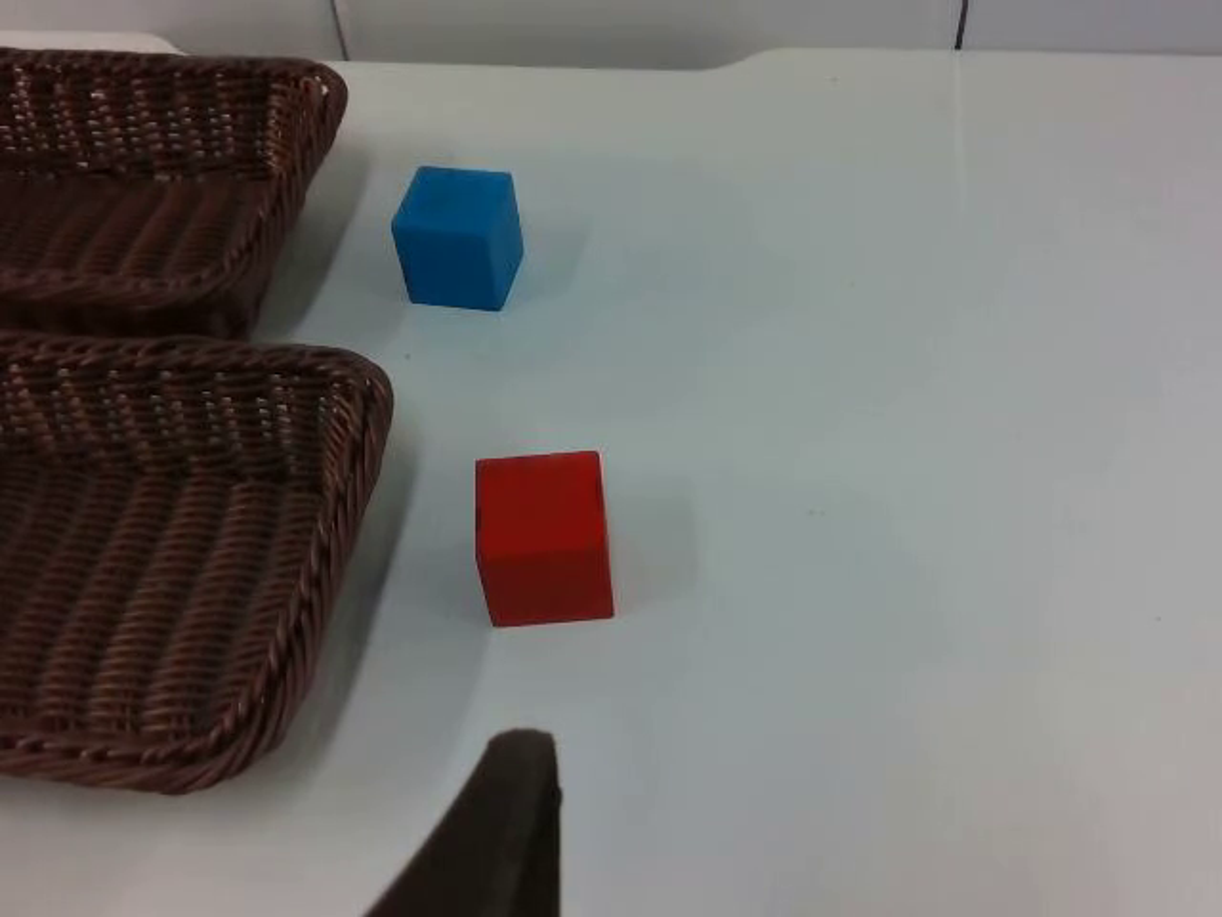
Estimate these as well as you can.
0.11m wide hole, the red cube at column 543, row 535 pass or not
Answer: yes
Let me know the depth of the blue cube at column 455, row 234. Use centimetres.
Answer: 55.7cm
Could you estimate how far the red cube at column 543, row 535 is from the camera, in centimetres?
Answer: 43.4cm
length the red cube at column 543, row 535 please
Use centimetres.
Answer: 6.8cm
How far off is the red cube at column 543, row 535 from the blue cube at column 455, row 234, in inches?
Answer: 7.6in
